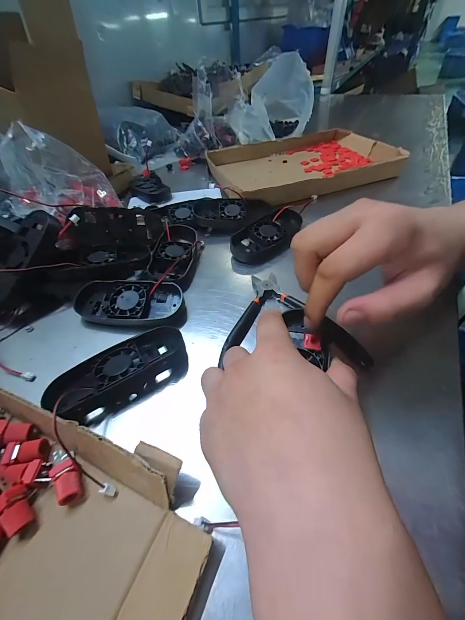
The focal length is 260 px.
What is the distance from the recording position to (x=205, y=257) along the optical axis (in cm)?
34.8

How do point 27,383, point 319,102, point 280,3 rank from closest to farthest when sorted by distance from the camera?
point 27,383
point 319,102
point 280,3

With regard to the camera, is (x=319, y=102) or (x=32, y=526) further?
(x=319, y=102)

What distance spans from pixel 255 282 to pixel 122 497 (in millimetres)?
219

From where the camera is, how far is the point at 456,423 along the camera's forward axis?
19.5 cm

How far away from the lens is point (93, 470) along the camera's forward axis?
0.181m

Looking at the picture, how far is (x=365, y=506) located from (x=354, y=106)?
132.6cm

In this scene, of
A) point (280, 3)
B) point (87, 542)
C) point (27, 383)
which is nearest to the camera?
point (87, 542)

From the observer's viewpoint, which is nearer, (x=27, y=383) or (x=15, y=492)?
(x=15, y=492)

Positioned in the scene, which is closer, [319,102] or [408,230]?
[408,230]

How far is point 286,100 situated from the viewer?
0.708m

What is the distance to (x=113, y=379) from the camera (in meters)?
0.209

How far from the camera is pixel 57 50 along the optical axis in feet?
1.256

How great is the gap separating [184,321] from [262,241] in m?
0.148

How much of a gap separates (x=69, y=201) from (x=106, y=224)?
54 millimetres

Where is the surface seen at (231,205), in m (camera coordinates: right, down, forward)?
(-0.001, -0.155, 0.391)

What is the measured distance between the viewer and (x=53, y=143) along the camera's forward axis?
0.994 feet

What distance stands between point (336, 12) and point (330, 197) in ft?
3.496

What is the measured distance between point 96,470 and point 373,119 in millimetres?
1343

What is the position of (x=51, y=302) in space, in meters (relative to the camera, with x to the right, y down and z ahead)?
(-0.214, -0.009, 0.311)

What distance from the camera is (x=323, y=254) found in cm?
18.0

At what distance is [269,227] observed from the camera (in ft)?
1.163

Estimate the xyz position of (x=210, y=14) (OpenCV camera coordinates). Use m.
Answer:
(-0.079, -1.057, 0.943)
